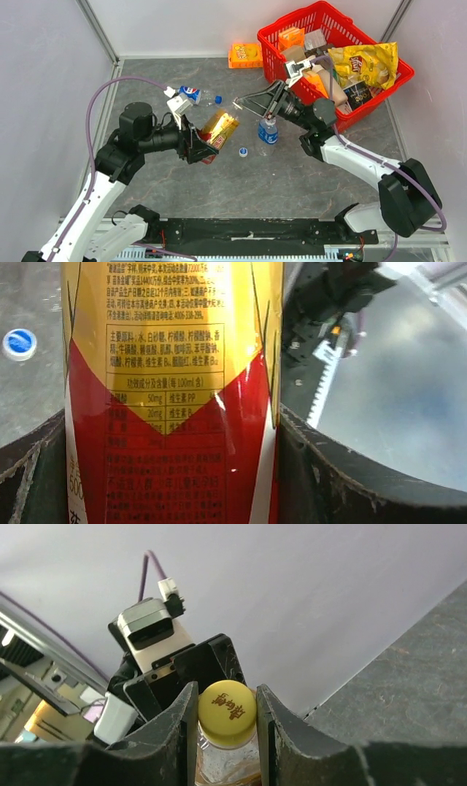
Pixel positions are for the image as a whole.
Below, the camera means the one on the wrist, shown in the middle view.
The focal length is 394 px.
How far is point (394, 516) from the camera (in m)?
0.061
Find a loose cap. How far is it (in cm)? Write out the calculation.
Location: (19, 344)
Edges: (2, 345), (36, 345)
Size in pixels = 36 − 2 = 34 px
Actual size ≈ 3.2 cm
Distance from the camera = focal length × actual size / size in pixels = 394 × 3.2 / 34 = 37.1 cm
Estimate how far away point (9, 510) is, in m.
0.073
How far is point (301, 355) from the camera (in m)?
0.556
